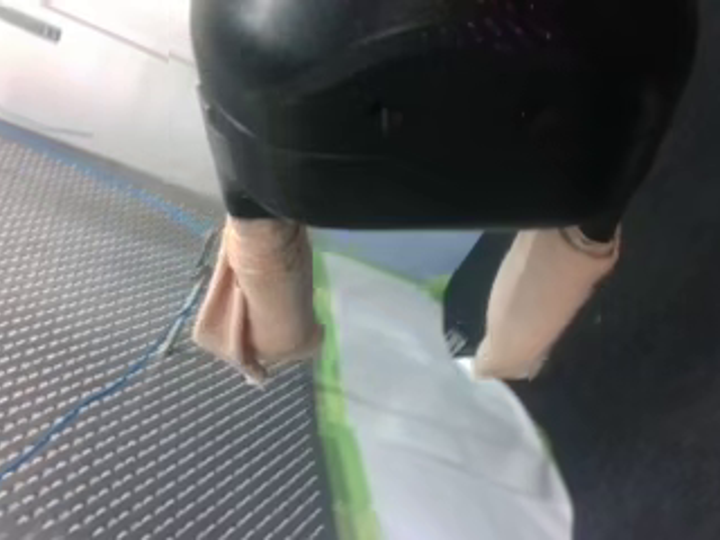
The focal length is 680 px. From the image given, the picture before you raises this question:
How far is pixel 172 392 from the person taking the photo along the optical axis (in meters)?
0.741

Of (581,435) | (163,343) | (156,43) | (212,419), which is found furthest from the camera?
(156,43)

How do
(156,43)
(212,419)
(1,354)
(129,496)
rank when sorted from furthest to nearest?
(156,43) → (212,419) → (1,354) → (129,496)

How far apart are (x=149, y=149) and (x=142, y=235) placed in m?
0.609

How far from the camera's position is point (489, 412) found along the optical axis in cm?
105.3

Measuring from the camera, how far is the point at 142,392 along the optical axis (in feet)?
2.366

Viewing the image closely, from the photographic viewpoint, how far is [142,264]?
2.945 feet

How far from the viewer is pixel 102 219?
93.0 cm

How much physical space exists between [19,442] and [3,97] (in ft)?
3.282

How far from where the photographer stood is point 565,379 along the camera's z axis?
3.472ft

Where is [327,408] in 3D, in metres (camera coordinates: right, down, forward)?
(-0.041, 0.174, 0.852)

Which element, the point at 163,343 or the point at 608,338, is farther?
the point at 608,338

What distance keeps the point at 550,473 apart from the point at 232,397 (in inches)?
19.79

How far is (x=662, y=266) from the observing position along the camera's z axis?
965 millimetres

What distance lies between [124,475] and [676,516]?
2.182 feet

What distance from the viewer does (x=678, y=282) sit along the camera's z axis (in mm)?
939

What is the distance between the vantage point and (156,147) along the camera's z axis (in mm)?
1501

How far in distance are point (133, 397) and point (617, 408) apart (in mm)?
658

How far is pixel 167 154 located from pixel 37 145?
20.67 inches

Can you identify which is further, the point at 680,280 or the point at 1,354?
the point at 680,280

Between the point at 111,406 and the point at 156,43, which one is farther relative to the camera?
the point at 156,43

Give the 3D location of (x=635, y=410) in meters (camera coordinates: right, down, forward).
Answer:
(0.382, 0.195, 0.943)

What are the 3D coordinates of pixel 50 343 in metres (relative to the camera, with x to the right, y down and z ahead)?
(-0.321, 0.076, 0.712)
